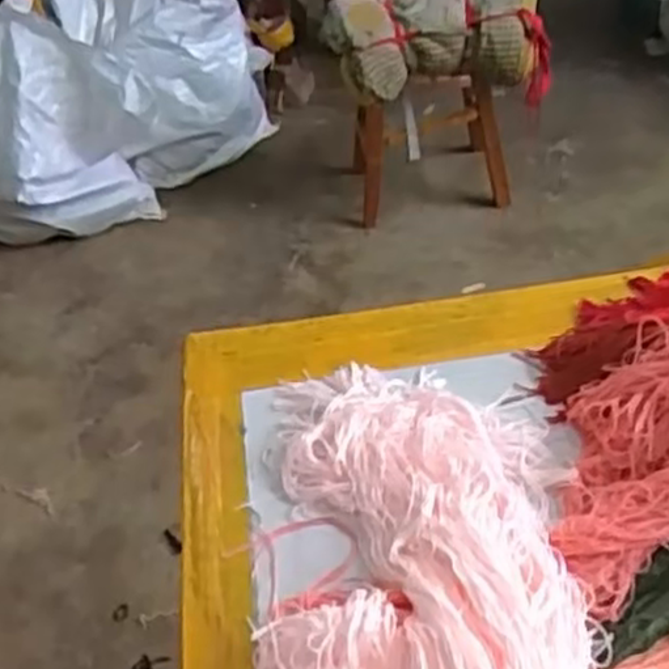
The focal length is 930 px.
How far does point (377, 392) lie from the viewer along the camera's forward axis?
0.73 metres

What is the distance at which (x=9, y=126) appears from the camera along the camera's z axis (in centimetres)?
180.5

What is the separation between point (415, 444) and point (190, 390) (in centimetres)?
21.5

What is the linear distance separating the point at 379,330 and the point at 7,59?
1245 millimetres

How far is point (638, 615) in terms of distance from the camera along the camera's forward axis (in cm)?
57.2

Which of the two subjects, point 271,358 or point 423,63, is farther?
point 423,63

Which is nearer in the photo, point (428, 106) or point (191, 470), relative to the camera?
point (191, 470)

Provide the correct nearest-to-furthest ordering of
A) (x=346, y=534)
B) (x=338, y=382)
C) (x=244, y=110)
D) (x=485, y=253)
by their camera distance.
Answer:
(x=346, y=534) < (x=338, y=382) < (x=485, y=253) < (x=244, y=110)

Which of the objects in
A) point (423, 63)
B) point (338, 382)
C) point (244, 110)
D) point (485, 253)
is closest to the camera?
point (338, 382)

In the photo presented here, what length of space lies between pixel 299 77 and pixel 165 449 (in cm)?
113.5

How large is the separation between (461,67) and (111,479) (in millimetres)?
1024

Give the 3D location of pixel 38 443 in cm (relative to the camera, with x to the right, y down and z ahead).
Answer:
(-53.7, 19.7, 168.6)

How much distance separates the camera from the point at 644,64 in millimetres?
2328

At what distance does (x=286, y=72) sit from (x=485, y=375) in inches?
66.89

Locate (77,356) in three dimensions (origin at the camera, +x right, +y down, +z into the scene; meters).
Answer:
(-0.501, 0.044, 1.812)

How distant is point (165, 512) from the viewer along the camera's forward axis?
1524 millimetres

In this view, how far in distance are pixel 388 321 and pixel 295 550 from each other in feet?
0.78

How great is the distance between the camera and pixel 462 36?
172.0cm

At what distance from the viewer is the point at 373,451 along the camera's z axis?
0.68m

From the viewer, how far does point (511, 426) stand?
2.313ft

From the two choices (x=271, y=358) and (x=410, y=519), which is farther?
(x=271, y=358)

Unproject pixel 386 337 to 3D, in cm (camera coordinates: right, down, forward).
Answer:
(4.6, 0.2, 80.8)

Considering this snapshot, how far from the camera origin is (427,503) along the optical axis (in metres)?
0.64
